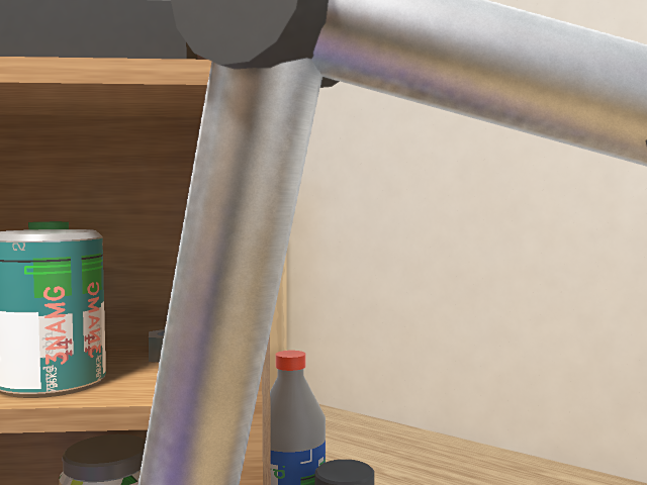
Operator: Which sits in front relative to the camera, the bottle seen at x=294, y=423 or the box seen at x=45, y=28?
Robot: box
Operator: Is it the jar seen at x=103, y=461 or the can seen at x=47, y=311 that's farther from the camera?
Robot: jar
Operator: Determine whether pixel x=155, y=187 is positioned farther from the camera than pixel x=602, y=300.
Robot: no
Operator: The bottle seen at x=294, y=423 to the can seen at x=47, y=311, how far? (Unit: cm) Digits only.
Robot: 27.6
